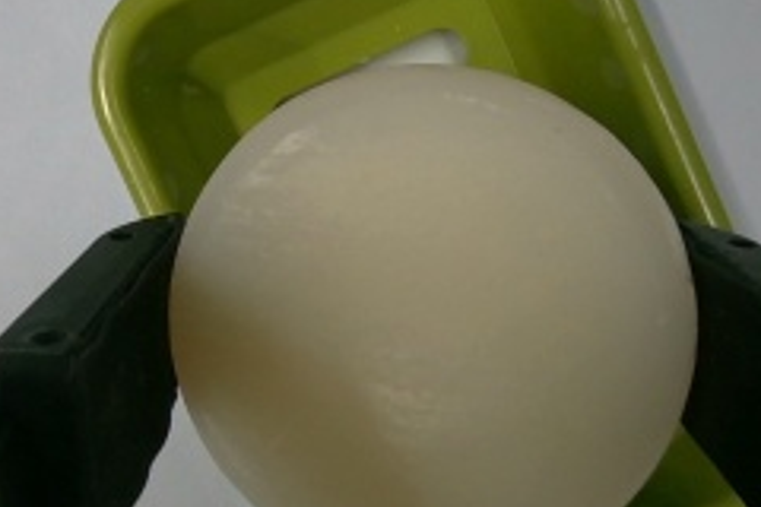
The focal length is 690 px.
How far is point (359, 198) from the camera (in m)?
0.077
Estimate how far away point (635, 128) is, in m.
0.122
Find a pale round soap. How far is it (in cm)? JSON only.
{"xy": [432, 308], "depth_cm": 7.6}
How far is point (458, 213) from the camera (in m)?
0.076
